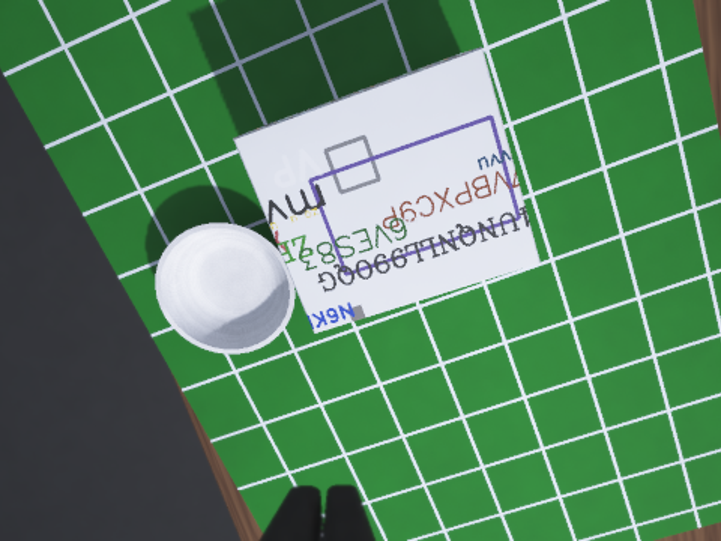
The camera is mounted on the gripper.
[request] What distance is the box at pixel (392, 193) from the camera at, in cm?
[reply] Roughly 25.7 centimetres.
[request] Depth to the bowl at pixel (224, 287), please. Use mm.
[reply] The camera is 346 millimetres from the bowl at pixel (224, 287).
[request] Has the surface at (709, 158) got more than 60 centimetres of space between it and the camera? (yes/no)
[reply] no
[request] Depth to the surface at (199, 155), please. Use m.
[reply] Maybe 0.325 metres.
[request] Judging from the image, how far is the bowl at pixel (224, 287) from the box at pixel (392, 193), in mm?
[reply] About 139 millimetres.
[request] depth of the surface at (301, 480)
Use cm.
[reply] I'd estimate 39.4 centimetres.
